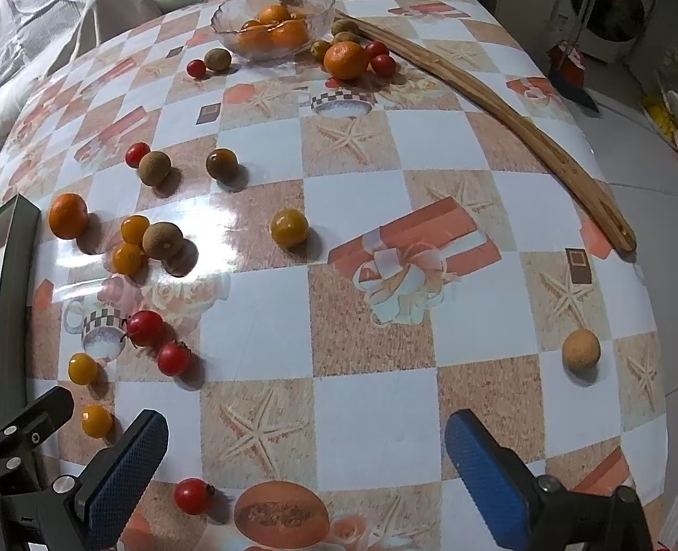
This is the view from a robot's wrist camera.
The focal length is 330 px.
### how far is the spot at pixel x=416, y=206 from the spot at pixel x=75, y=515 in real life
In the real scene, the spot at pixel x=75, y=515 and the spot at pixel x=416, y=206 are separated by 218 millimetres, point to point.

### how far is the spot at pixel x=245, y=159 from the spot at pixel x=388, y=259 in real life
In the real scene, the spot at pixel x=388, y=259 and the spot at pixel x=245, y=159 are separated by 127 millimetres, point to point.

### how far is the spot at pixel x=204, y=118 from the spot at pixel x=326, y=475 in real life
In the real scene, the spot at pixel x=326, y=475 and the spot at pixel x=204, y=118 are separated by 284 millimetres, point to point.

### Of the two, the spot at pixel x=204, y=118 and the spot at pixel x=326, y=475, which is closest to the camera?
When the spot at pixel x=204, y=118 and the spot at pixel x=326, y=475 are compared by distance to the camera, the closer is the spot at pixel x=326, y=475.

